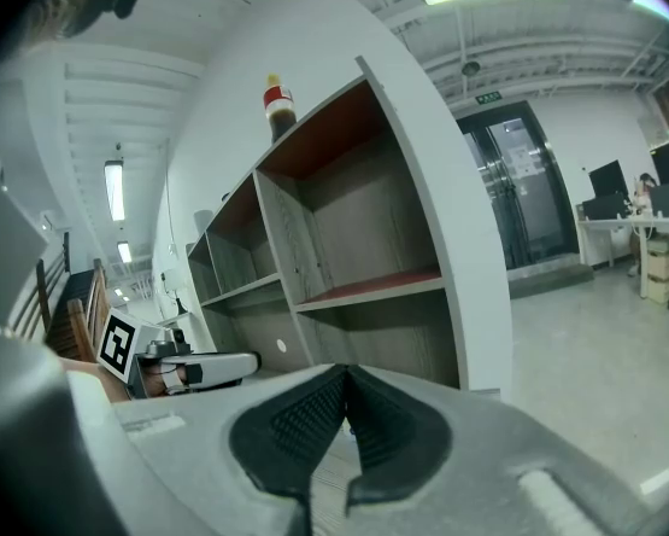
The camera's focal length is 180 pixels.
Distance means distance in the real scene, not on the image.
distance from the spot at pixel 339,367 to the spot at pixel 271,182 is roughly 355 mm
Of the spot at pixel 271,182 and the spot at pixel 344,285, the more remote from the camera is the spot at pixel 344,285.
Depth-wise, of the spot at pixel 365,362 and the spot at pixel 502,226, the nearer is the spot at pixel 365,362.
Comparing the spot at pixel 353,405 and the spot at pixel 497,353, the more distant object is the spot at pixel 497,353.
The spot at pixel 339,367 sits 105 mm from the camera.
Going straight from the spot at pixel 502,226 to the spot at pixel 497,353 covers 2960 mm.
